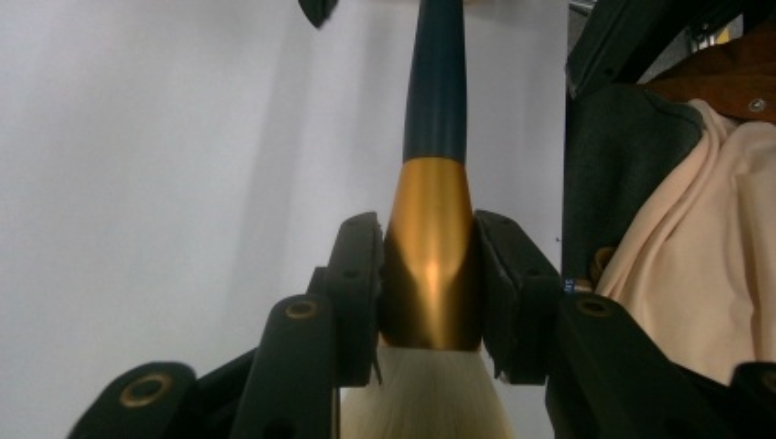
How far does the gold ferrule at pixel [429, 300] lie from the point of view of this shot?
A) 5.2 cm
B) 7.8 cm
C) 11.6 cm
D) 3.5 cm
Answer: B
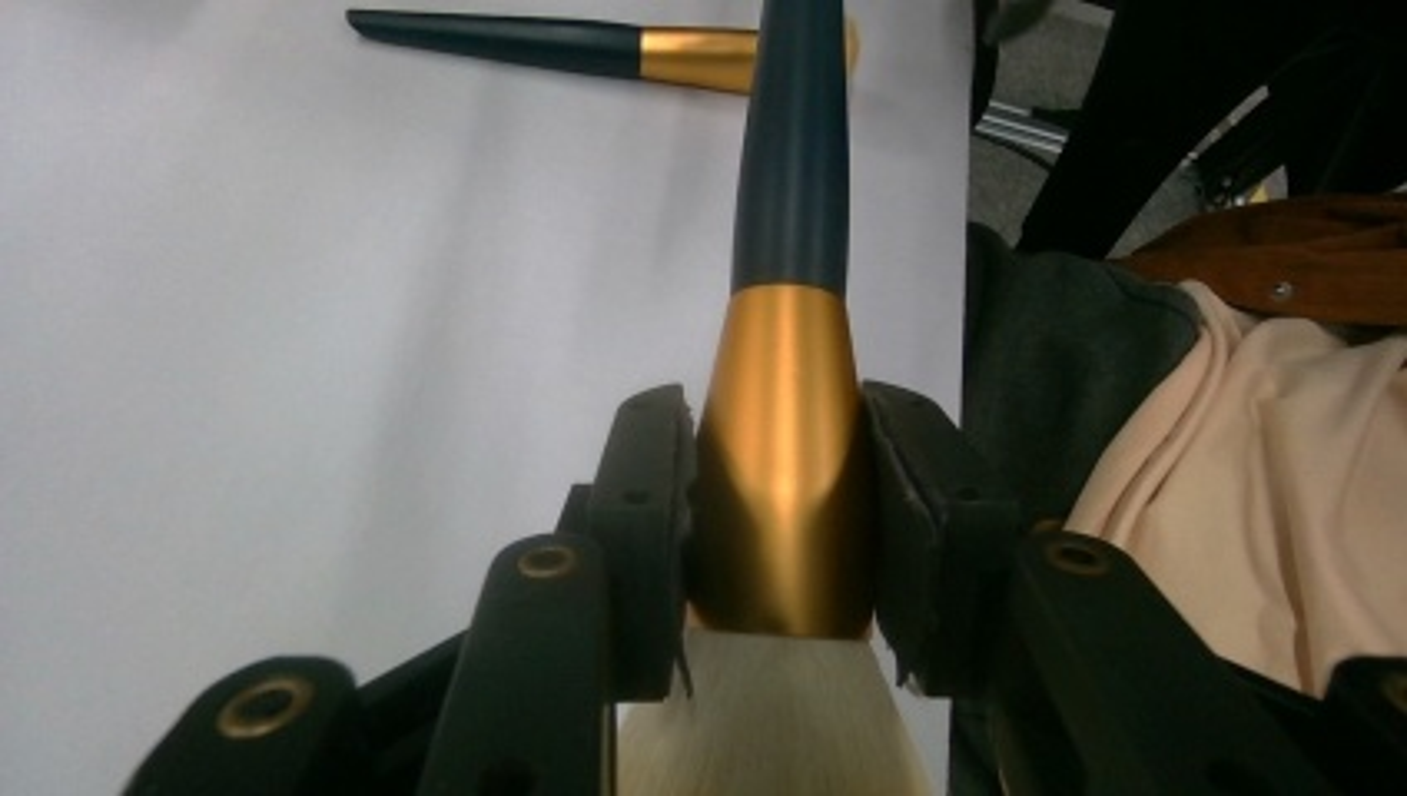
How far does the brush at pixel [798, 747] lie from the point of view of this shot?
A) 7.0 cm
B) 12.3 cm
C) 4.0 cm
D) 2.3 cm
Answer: A
